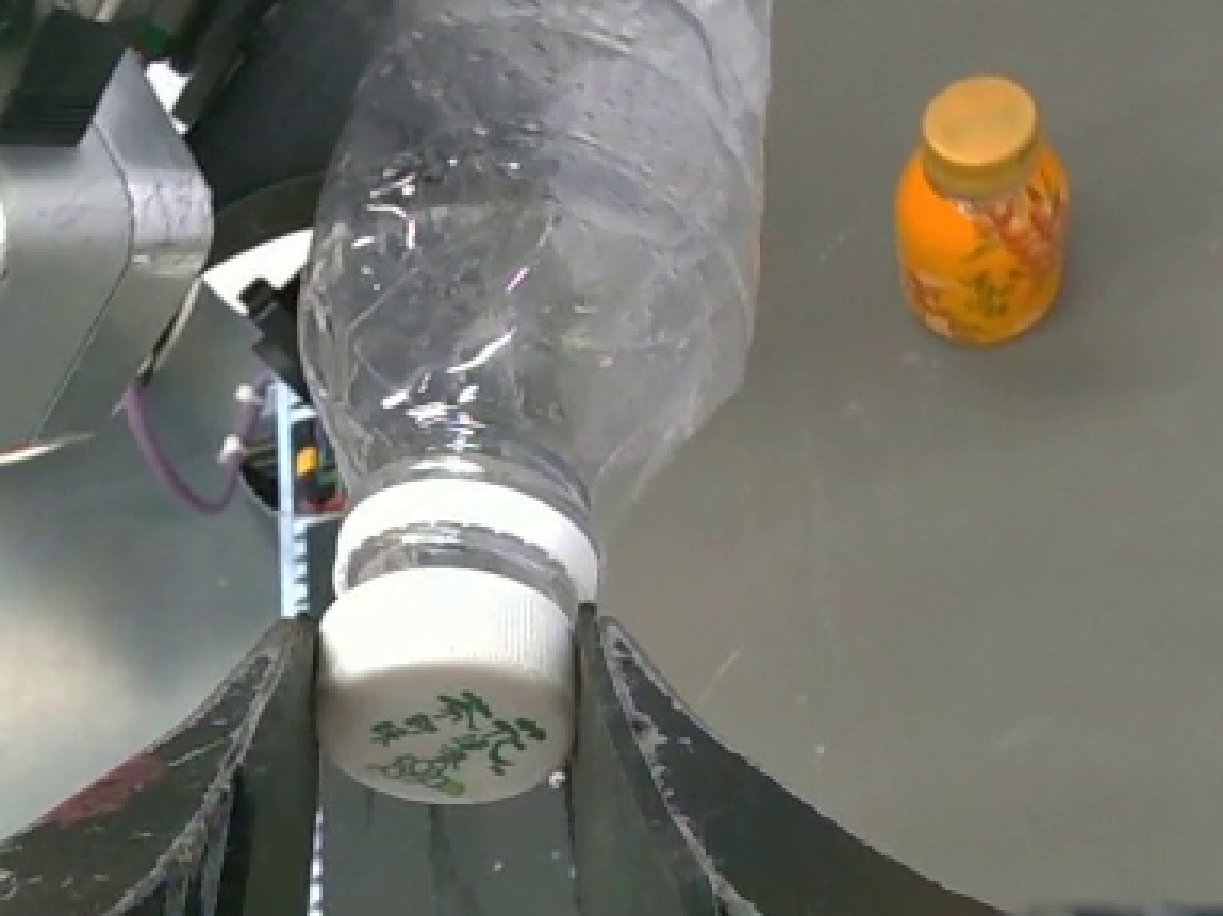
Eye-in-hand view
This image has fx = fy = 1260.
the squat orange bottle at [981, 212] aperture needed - 0.063 m
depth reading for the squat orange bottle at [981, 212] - 0.461 m
